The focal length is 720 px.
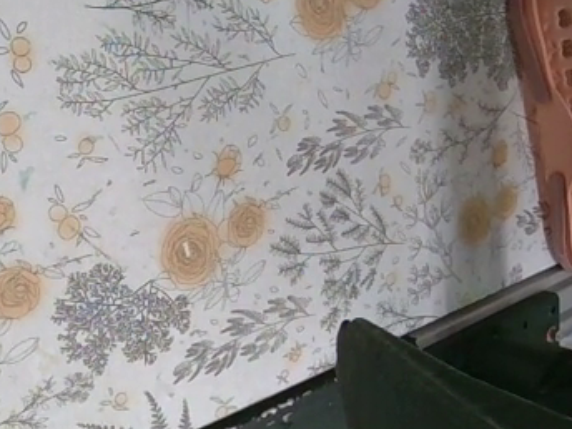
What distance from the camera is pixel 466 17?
1.781 ft

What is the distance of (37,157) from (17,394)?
0.121 meters

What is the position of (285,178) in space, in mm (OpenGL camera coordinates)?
(-3, 22, -445)

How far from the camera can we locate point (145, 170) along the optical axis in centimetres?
37.8

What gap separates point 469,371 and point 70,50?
0.384 meters

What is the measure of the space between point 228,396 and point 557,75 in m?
0.349

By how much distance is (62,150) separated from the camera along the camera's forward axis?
1.130 ft

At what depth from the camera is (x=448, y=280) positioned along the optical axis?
0.565 meters

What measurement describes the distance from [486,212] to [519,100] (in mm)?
90

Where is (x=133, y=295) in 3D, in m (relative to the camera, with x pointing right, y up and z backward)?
(-0.083, -0.044, -0.381)

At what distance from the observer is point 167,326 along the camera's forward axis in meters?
0.398

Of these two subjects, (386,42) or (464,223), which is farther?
(464,223)

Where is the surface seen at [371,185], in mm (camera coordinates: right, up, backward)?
(54, 19, -497)

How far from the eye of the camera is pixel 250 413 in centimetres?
45.1

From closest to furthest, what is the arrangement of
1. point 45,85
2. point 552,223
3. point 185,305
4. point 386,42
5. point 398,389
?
point 398,389 → point 45,85 → point 185,305 → point 386,42 → point 552,223

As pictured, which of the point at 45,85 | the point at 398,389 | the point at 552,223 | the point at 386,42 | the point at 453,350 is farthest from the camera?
the point at 552,223

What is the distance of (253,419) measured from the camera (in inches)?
17.69

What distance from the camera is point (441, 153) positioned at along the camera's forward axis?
0.542 m

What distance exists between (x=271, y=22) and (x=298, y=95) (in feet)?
0.155

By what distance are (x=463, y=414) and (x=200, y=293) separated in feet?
1.054

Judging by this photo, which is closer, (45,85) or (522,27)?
(45,85)

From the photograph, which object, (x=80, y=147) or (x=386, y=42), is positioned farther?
(x=386, y=42)

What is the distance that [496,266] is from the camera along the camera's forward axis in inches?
23.77
